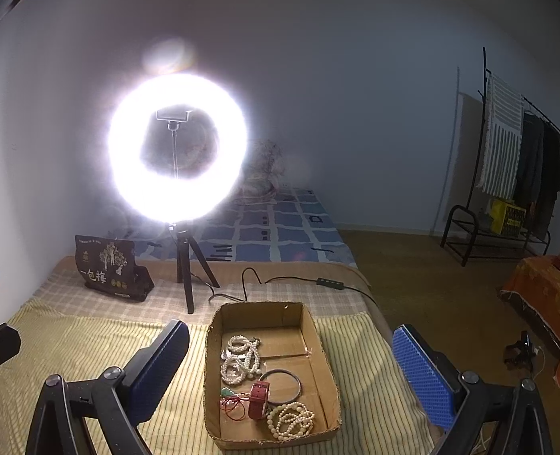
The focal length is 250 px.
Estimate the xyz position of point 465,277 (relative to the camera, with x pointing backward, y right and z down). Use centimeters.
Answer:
(-127.9, 123.8, 30.5)

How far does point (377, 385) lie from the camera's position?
327 millimetres

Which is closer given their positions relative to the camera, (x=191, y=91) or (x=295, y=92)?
(x=191, y=91)

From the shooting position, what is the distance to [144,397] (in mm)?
61

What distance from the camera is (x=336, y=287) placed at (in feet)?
1.979

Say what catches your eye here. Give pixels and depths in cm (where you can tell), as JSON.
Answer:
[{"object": "clothes rack", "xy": [519, 164]}, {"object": "blue patterned mattress", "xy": [287, 228], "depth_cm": 101.4}, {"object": "small tripod", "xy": [187, 276], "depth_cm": 50.6}, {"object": "black printed bag", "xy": [111, 268], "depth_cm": 48.9}, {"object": "pearl bracelet", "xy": [290, 420]}, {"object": "red strap", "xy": [258, 401], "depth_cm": 25.6}]

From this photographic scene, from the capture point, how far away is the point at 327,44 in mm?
1362

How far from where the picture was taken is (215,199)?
469 millimetres

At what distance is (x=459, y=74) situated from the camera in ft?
4.499

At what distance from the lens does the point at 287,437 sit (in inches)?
9.68

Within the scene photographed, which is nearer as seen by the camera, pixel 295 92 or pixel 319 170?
pixel 295 92

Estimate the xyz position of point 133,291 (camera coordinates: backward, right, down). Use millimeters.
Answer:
(-491, -347, 141)

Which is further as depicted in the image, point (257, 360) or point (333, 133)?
point (333, 133)

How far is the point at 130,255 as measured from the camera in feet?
1.584

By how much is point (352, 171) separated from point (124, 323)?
1699mm

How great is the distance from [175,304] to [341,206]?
1.545m

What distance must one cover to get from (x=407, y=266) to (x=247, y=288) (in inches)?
48.26

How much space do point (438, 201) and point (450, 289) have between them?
0.958m
